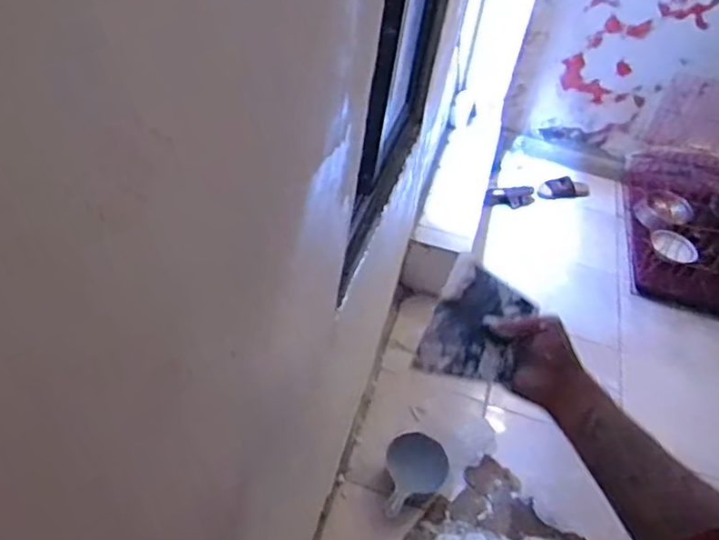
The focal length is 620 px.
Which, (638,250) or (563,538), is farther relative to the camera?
(638,250)

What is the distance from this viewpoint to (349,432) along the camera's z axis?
1821 mm

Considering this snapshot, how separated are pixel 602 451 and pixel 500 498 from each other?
1.277 m

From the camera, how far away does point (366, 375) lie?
193.5 cm

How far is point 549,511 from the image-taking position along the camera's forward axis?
173.3 cm

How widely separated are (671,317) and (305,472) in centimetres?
160.6

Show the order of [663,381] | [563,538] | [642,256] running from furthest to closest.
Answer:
[642,256]
[663,381]
[563,538]

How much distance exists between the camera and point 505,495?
5.784 feet

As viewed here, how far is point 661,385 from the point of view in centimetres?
229.9

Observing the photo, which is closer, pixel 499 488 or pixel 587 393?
pixel 587 393

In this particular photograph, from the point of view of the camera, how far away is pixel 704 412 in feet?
7.323

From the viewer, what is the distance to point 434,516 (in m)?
1.692

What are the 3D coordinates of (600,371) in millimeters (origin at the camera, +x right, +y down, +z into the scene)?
(886, 373, 2388)

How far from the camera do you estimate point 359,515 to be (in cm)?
165.6

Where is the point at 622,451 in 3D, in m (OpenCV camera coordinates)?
(0.229, 0.158, 0.569)

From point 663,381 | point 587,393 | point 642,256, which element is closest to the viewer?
point 587,393

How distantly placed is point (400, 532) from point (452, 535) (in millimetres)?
137

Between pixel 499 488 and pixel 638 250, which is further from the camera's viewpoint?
pixel 638 250

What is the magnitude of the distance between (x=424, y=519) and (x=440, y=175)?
5.398 feet

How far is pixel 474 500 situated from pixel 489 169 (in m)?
1.474

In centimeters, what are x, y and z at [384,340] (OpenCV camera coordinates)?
(8.2, 23.4, 210.2)

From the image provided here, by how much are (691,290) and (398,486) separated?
1.537 metres

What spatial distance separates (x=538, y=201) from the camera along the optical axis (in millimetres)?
2871
